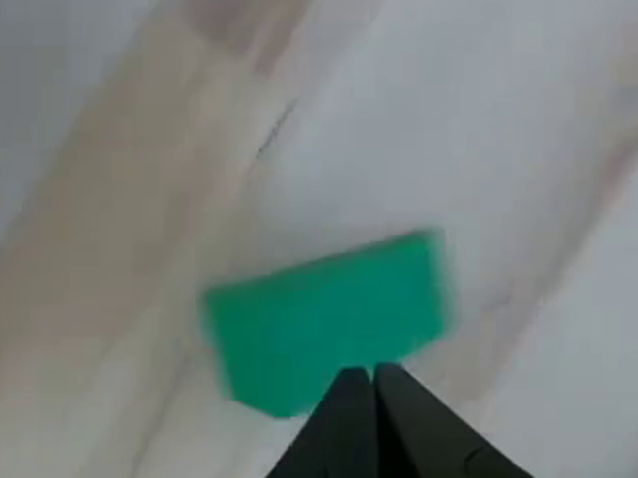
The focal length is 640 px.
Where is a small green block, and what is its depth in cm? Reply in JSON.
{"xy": [322, 322], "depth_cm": 15.6}
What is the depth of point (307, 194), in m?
0.156
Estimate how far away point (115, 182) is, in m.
0.143
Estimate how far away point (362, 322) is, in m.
0.160
